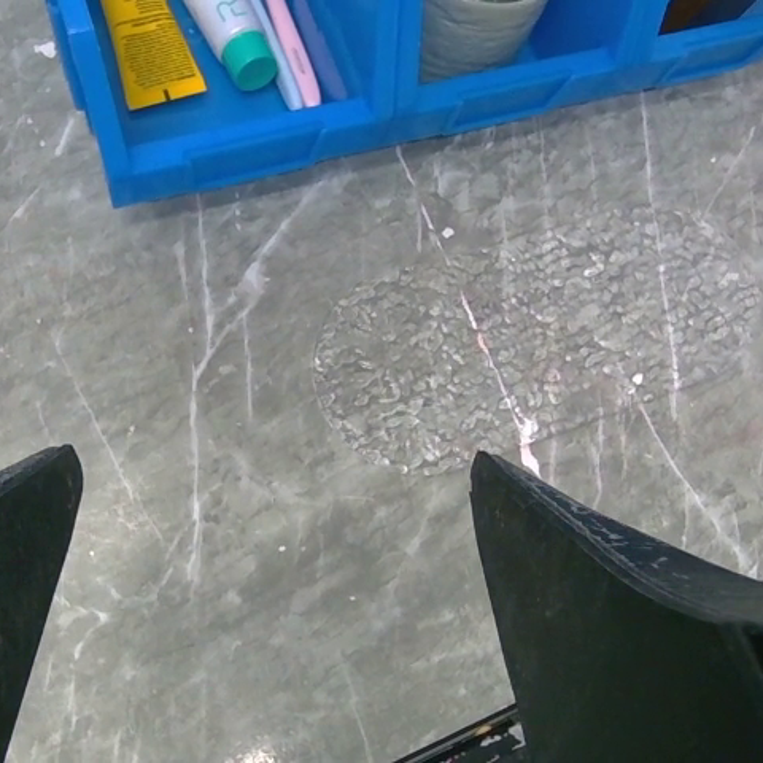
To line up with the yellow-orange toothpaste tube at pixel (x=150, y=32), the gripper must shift left.
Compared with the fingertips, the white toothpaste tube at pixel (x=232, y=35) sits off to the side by 1.4 inches left.
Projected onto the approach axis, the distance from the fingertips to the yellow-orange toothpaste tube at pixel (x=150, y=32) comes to 12.7 inches.
